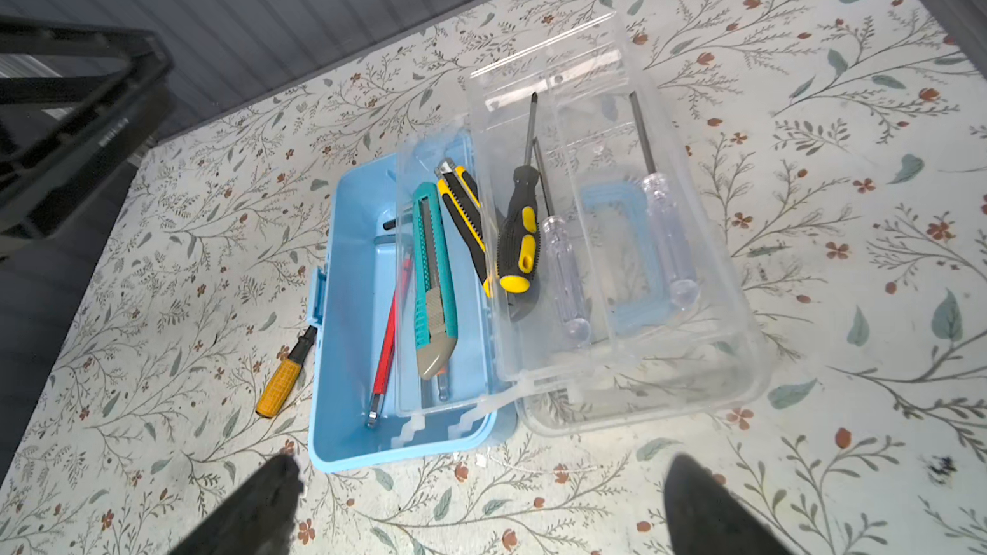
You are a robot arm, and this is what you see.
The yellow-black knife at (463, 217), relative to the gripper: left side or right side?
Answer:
left
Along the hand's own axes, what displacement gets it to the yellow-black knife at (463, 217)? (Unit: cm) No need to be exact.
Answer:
left by 1, down by 5, forward by 25
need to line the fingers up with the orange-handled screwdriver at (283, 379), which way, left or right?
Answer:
left
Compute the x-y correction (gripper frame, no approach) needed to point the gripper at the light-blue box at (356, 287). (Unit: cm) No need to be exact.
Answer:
left by 12, down by 15
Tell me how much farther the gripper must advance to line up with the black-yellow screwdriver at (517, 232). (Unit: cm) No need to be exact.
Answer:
17
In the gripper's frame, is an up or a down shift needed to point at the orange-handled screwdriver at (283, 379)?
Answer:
down
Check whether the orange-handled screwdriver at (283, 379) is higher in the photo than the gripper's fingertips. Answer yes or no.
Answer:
Yes
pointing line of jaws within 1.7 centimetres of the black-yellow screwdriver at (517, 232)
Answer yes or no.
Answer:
No
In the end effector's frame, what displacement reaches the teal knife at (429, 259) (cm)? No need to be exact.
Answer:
left by 4, down by 8, forward by 24
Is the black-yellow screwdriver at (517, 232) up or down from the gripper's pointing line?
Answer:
down
